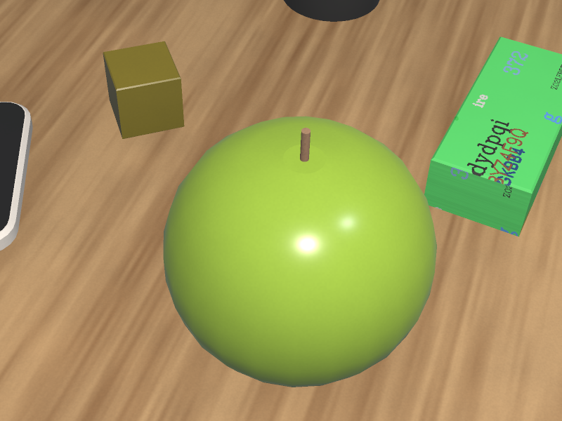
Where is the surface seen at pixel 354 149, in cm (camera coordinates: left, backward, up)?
(-2.1, -26.4, 1.7)

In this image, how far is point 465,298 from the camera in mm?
322

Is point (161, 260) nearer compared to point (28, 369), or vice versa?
point (28, 369)

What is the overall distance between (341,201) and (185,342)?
0.285 feet

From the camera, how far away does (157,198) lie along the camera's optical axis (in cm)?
35.2

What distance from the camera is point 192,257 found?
258 mm

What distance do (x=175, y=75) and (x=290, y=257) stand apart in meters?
0.141

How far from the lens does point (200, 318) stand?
261mm

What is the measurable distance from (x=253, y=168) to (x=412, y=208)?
0.046m

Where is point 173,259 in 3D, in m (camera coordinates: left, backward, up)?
(0.031, -0.266, -0.014)

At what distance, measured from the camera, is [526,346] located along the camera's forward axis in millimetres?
308

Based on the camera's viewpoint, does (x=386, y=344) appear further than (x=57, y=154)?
No

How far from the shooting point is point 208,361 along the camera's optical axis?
11.88 inches

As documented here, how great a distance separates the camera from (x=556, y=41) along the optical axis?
1.401 ft

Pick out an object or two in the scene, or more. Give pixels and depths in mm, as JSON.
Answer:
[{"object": "box", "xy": [501, 139], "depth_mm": 344}]

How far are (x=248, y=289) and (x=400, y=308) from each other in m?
0.043

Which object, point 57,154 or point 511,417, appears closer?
point 511,417

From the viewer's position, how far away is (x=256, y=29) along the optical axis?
1.406 ft
